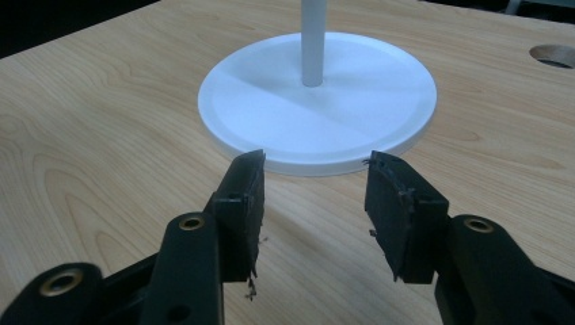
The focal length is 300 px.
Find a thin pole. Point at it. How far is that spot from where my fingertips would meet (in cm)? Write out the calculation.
Where the fingertips would meet: at (310, 179), depth ≈ 11.2 cm
Thin pole: at (312, 41), depth ≈ 23.6 cm
Forward = object depth − fingertip depth = 23.6 − 11.2 = 12.4 cm
Right of the fingertips ≈ 1.2 cm
Down from the fingertips ≈ -10.4 cm
Straight-line distance = √(forward² + right² + down²) = √(12.4² + 1.2² + (-10.4)²) = 16.2 cm
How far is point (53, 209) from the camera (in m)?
0.20
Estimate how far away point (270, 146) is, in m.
0.22
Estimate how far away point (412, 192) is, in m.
0.08
